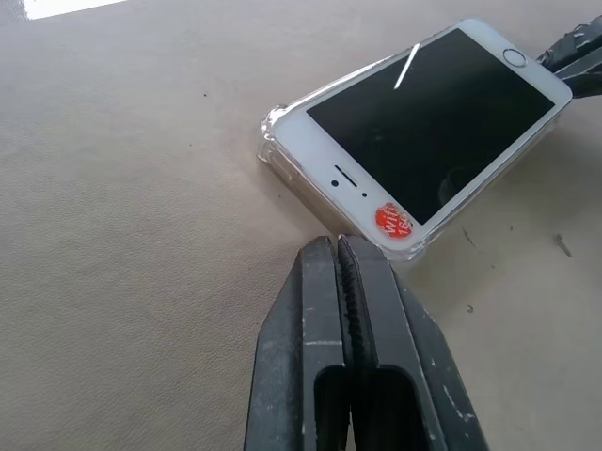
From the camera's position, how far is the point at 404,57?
138mm

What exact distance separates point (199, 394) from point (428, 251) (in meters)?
0.08

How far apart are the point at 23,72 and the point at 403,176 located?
4.71 inches

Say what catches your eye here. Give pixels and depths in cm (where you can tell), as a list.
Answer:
- orange sticker [392,220]: 10.6 cm
- clear plastic phone case [271,142]

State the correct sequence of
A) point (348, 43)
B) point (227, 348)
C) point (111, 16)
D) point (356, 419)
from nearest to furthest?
point (356, 419), point (227, 348), point (111, 16), point (348, 43)

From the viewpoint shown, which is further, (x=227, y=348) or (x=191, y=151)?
(x=191, y=151)

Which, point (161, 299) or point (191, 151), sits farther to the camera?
point (191, 151)

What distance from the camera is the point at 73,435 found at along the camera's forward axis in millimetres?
73

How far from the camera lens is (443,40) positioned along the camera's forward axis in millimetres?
147

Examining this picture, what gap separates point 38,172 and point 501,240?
14.5cm

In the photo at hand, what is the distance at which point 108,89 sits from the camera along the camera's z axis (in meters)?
0.12

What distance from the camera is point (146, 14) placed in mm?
134

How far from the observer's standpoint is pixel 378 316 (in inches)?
2.51

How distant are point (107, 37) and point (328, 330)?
0.12 meters

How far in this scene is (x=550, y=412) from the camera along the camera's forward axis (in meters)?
0.10

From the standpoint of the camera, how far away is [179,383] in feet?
0.27

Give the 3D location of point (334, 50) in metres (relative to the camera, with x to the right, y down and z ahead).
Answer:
(0.014, -0.074, 0.155)

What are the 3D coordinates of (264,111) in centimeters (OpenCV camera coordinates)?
(-1.3, -4.0, 12.8)
